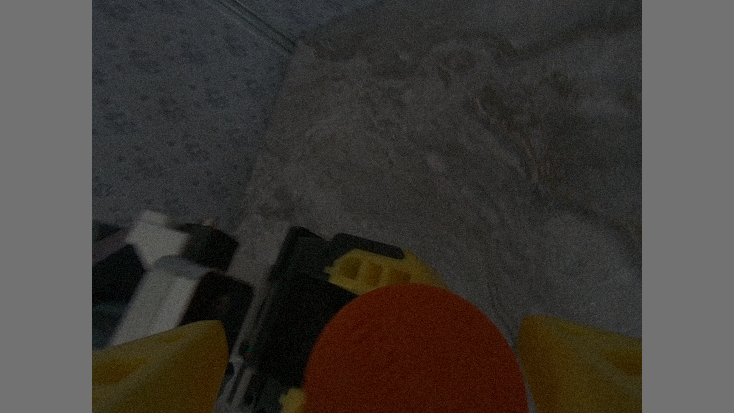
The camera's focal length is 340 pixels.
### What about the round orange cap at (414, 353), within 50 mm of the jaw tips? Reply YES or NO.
YES

